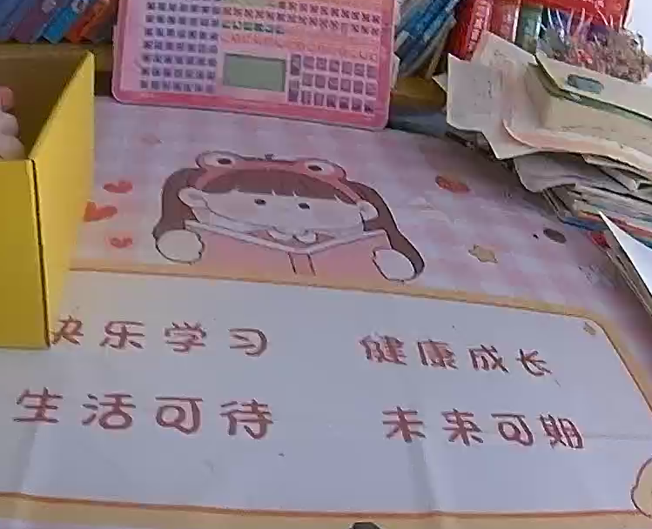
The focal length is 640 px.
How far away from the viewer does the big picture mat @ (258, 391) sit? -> 35.4 centimetres
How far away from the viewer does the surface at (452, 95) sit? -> 70.7 centimetres
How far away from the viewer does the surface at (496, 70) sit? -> 76.7 centimetres
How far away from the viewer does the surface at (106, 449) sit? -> 29.5 centimetres
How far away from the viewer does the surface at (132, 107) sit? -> 69.7 centimetres
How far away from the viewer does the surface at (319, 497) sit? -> 30.2 centimetres
